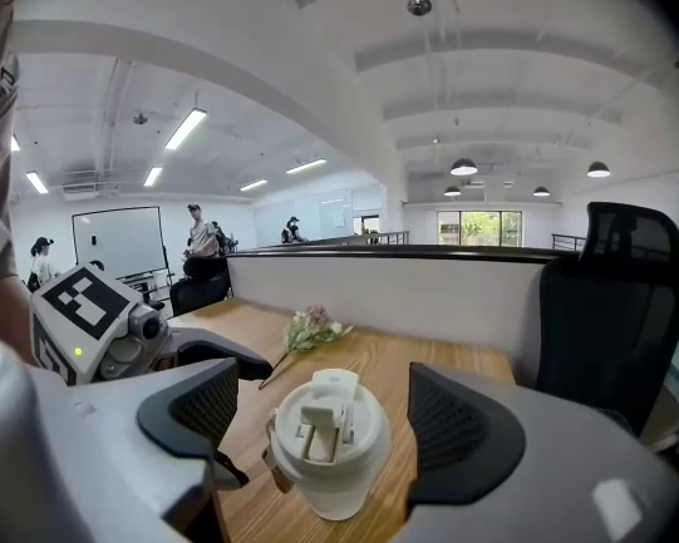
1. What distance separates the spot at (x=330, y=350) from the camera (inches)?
~20.1 inches
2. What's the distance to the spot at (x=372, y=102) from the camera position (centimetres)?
~286.8 centimetres
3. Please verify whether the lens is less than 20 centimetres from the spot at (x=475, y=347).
no
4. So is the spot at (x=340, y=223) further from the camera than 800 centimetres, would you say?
no
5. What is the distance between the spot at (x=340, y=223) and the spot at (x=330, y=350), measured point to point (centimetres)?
~528.7 centimetres
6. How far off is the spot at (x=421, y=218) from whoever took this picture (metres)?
~6.328 metres
